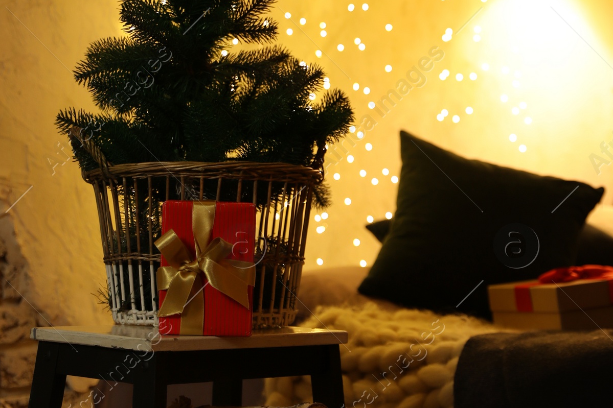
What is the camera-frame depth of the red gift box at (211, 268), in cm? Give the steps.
Opposite edges: (208, 201), (209, 335)
True size across the line of sight ≈ 16.7 cm
Size in pixels = √((209 − 208)² + (335 − 201)²) = 134 px
Focal length ≈ 1130 px
Distance from the camera = focal length × true size ÷ size in pixels = 1130 × 16.7 ÷ 134 = 140.8 cm
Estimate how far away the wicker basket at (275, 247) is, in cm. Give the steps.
Opposite edges: (84, 178), (320, 178)
True size across the line of sight ≈ 31.5 cm
Size in pixels = 320 − 84 = 236 px
Distance from the camera = focal length × true size ÷ size in pixels = 1130 × 31.5 ÷ 236 = 150.8 cm
